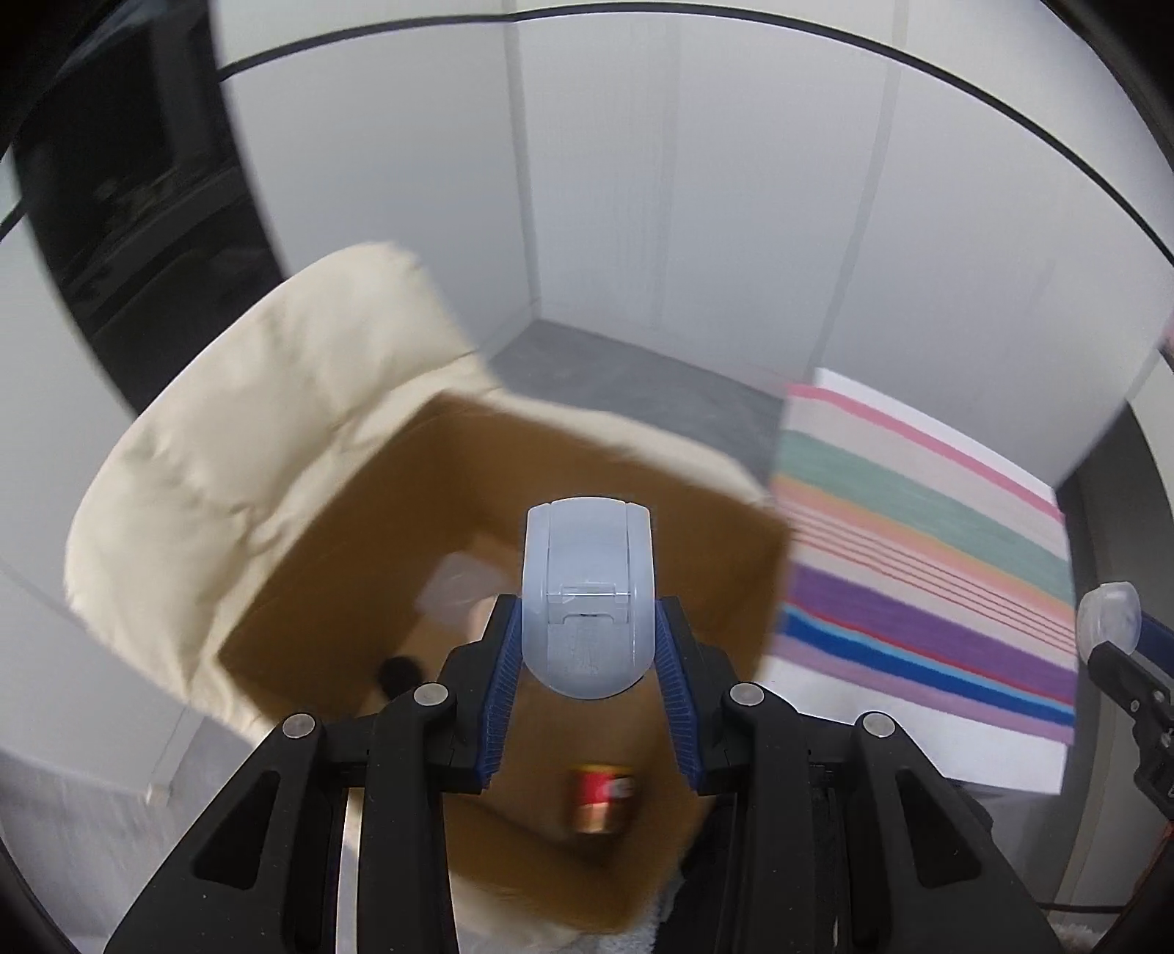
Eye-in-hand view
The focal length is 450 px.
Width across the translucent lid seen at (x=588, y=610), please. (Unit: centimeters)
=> Something like 3.5 cm.
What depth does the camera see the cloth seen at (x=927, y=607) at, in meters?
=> Approximately 0.407 m.
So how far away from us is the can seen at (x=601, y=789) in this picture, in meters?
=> Somewhere near 0.320 m.
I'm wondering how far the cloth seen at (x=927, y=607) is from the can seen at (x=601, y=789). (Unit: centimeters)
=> Approximately 41.5 cm.
